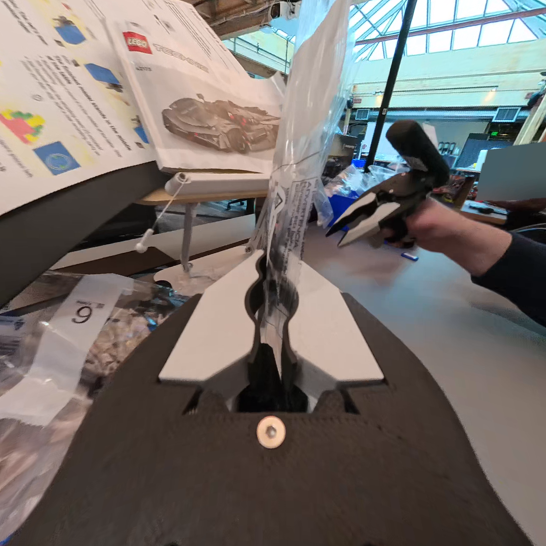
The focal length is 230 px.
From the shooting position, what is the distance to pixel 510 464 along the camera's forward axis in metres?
0.20

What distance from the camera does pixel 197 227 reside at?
2.088 ft

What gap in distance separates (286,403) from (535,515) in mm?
192

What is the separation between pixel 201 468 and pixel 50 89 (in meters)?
0.36

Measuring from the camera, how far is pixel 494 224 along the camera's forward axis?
1.41m

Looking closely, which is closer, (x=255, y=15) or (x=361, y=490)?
(x=361, y=490)

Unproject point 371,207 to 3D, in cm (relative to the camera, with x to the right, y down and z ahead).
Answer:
(16.2, -10.8, 37.6)

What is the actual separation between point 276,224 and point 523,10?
786.8 cm

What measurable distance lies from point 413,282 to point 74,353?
1.740ft

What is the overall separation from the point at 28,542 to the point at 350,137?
91.6 centimetres

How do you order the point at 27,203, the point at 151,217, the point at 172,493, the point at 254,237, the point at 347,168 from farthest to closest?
the point at 151,217 > the point at 347,168 > the point at 254,237 > the point at 27,203 > the point at 172,493

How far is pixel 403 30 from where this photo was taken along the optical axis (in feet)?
4.12

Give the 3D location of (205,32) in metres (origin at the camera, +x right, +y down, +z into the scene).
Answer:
(-0.117, -0.418, 0.398)

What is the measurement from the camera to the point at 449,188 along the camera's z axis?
1500 millimetres

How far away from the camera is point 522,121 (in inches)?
195.22

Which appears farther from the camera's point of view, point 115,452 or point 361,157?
point 361,157

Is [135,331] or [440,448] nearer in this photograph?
[440,448]

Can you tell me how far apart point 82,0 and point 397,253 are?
69.8 centimetres

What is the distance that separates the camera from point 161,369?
0.217 ft

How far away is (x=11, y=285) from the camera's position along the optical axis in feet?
0.62

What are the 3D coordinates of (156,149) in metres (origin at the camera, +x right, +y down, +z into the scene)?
(-0.123, -0.132, 0.243)

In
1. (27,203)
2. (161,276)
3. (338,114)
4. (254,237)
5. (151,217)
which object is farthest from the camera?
(151,217)

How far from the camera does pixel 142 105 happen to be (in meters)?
0.25
